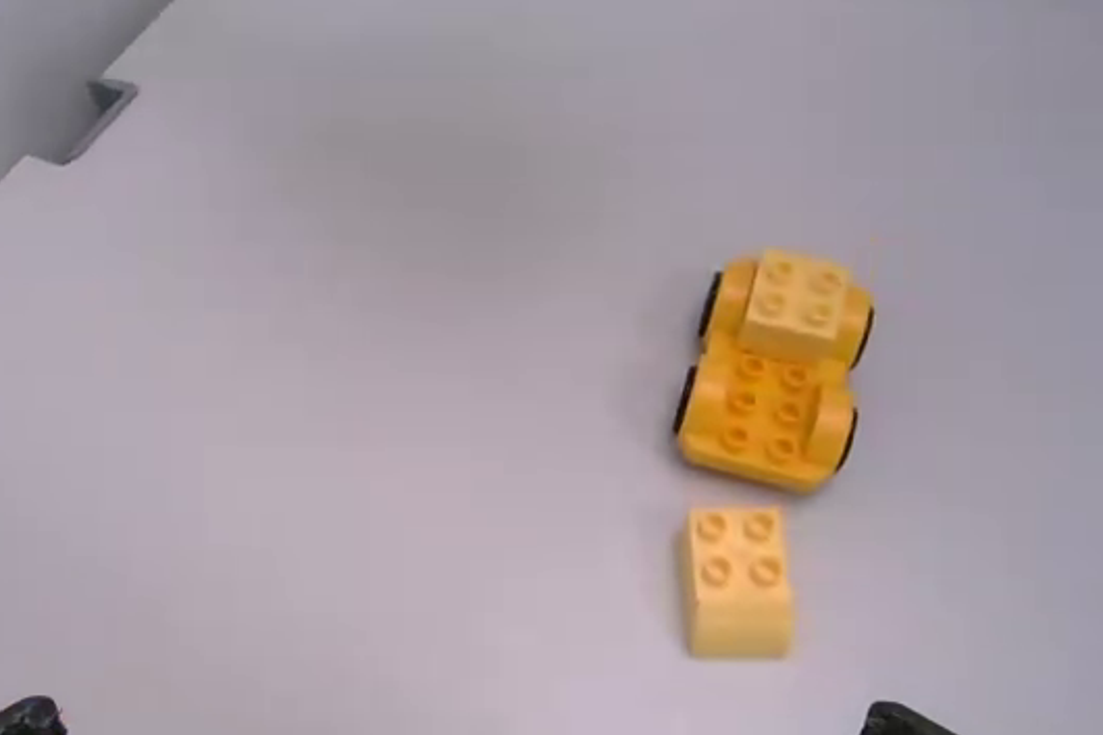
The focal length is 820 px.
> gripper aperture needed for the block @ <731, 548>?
A grasp on the block @ <731, 548> requires a jaw opening of about 34 millimeters.
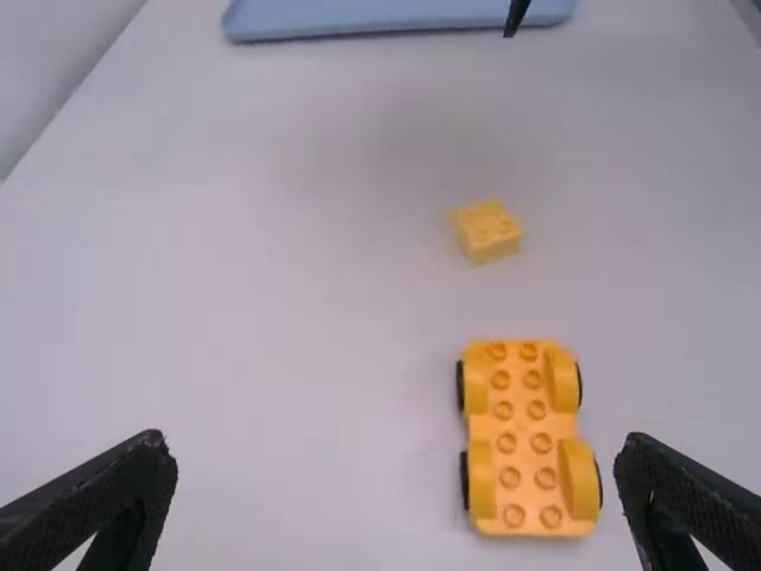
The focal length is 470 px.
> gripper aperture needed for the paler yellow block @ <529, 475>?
A grasp on the paler yellow block @ <529, 475> requires a jaw opening of about 52 millimeters.
